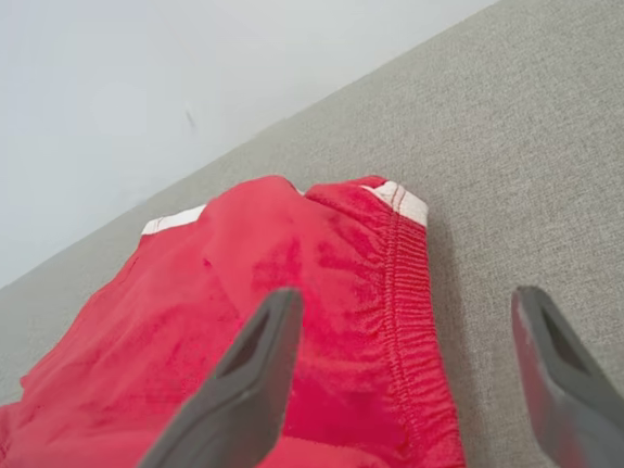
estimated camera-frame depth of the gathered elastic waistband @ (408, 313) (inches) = 7.5
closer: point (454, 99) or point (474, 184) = point (474, 184)
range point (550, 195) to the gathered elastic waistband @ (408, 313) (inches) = 2.9
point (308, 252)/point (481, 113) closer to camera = point (308, 252)
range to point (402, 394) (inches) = 6.7
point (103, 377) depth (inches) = 11.3
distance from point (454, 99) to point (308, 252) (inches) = 5.7
